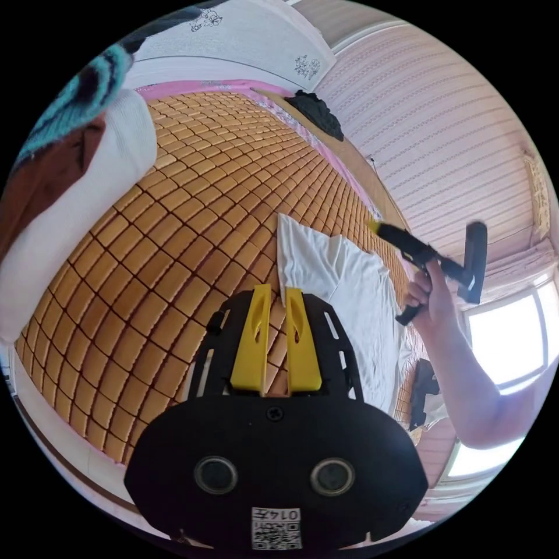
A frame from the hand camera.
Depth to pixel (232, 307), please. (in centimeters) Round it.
9

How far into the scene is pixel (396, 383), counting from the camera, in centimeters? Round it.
38

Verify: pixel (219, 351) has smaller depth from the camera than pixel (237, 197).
Yes.

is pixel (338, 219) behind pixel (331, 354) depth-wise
Yes.

